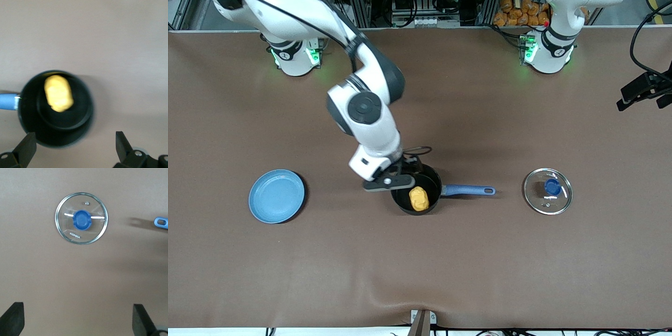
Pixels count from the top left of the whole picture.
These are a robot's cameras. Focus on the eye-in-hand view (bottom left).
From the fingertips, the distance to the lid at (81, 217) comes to 41.7 cm.
